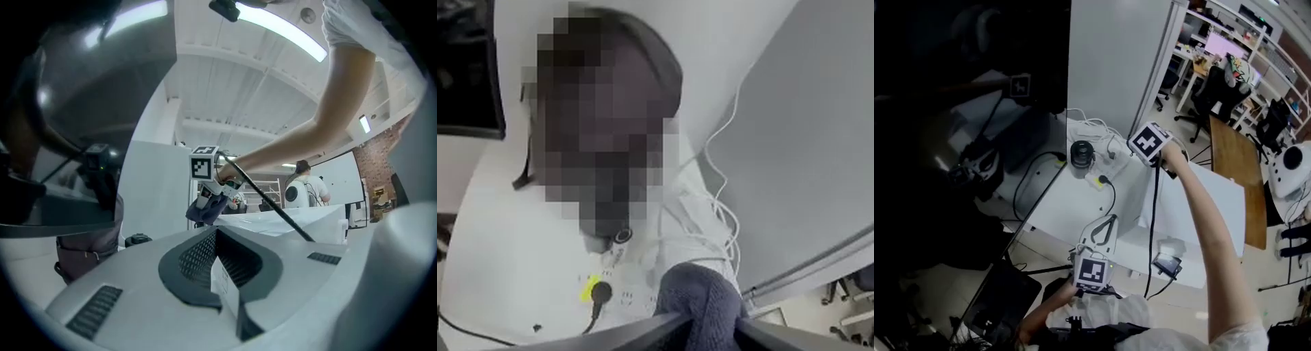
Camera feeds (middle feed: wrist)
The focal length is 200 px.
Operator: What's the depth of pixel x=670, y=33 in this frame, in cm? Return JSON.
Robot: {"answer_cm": 45.6}
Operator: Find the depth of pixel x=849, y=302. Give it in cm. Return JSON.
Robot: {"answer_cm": 117.4}
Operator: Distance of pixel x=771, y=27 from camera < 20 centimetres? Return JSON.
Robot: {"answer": false}
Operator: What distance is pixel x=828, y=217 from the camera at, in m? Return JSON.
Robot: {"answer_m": 0.303}
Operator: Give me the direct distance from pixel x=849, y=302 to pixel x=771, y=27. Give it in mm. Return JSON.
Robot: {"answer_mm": 2423}
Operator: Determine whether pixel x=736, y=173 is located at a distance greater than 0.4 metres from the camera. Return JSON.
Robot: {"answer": true}
